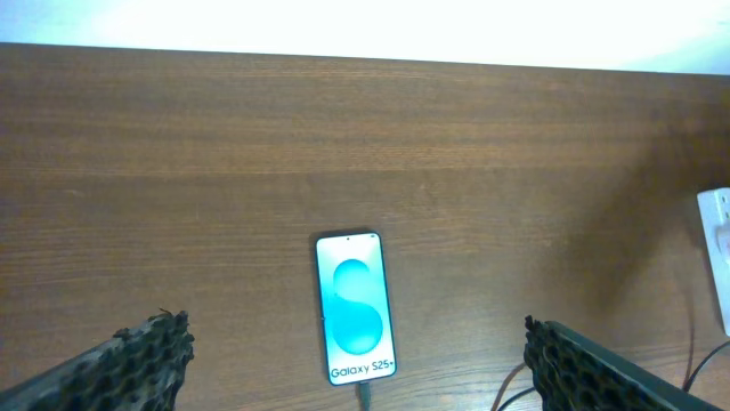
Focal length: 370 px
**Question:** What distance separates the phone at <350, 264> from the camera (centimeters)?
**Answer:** Maybe 41.3 cm.

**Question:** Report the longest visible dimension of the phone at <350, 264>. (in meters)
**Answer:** Looks like 0.155 m.

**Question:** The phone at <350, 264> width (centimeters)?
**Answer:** Probably around 7.3 cm.

